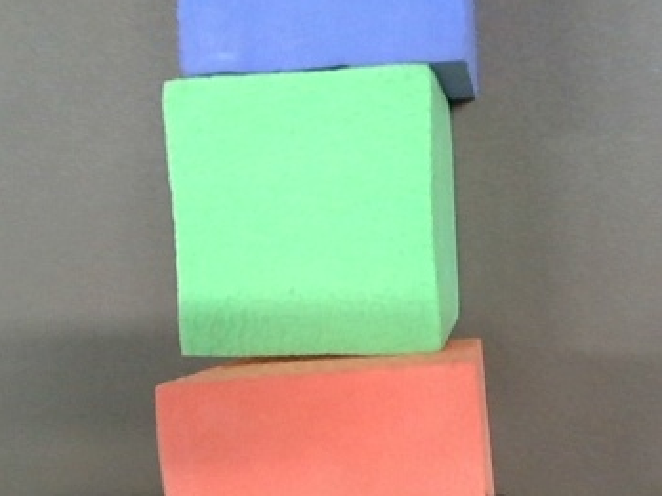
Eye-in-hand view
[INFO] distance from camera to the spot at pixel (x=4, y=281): 9 inches
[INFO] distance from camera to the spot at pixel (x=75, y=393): 9 inches
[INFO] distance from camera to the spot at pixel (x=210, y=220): 6 inches
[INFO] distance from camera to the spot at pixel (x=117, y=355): 9 inches
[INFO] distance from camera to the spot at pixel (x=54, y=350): 9 inches
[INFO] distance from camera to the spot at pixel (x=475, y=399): 5 inches
